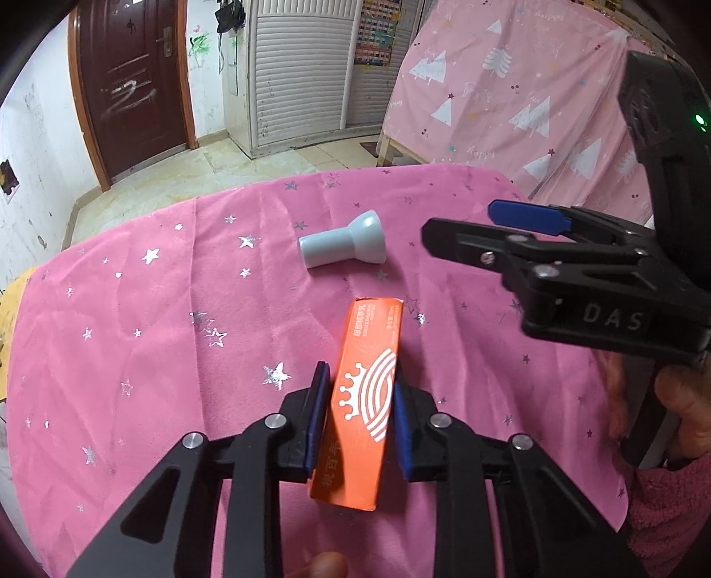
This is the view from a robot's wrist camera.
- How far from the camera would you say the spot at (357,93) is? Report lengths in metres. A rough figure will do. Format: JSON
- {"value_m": 1.65}
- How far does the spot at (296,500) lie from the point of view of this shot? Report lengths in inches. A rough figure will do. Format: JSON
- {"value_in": 4}
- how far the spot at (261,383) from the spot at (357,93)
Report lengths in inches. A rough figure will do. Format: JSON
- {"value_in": 88}
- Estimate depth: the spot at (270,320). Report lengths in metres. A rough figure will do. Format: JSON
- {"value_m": 0.14}
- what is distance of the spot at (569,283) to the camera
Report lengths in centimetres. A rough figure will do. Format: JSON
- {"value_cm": 6}
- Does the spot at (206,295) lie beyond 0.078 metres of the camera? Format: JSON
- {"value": true}
